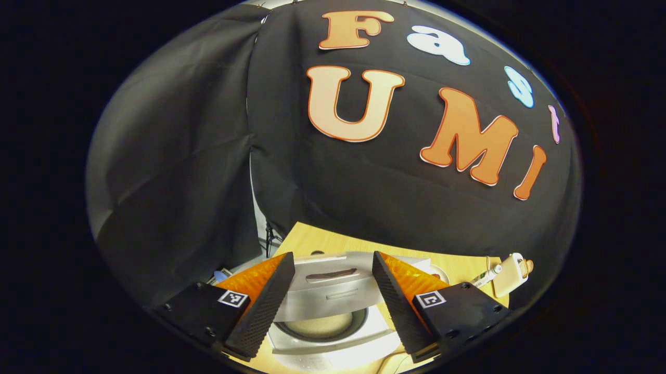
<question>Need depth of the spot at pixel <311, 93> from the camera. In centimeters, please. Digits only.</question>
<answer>45.4</answer>
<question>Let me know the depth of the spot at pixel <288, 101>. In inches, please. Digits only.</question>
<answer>19.8</answer>
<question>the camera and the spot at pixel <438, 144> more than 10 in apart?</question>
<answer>Yep</answer>
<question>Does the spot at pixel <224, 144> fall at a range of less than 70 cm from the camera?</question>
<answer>Yep</answer>
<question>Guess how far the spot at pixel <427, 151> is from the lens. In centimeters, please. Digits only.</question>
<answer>44.0</answer>
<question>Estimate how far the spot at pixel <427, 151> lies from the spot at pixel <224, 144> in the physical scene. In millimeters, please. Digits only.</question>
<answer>710</answer>
